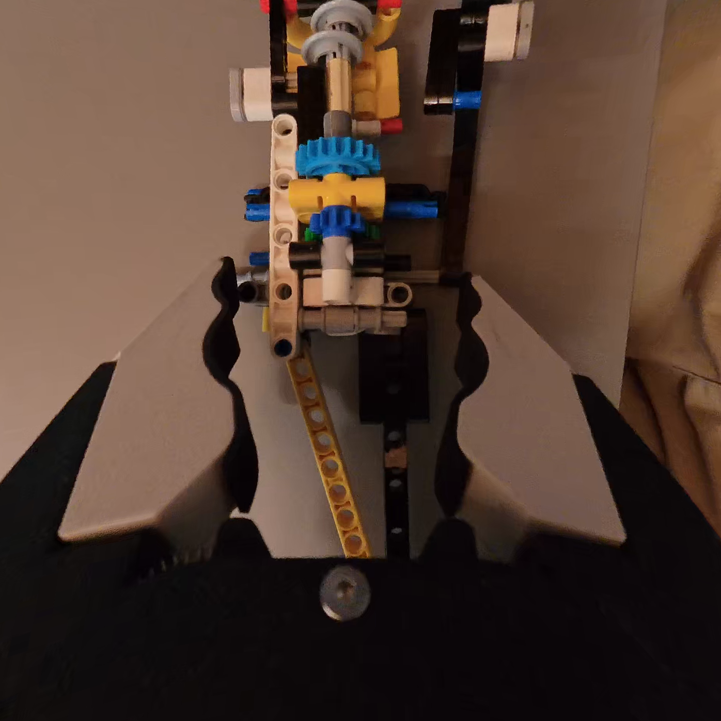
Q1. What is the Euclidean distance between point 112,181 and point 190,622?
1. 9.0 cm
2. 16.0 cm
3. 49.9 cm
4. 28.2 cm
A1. 2

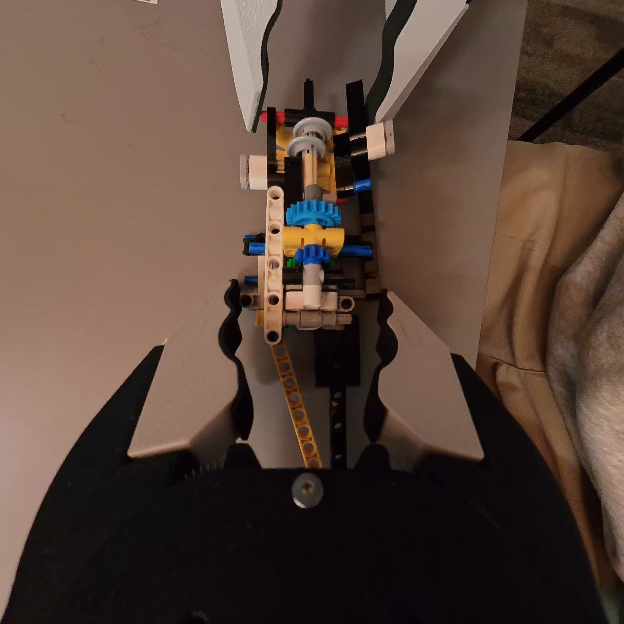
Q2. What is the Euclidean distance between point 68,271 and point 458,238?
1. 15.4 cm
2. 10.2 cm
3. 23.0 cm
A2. 3

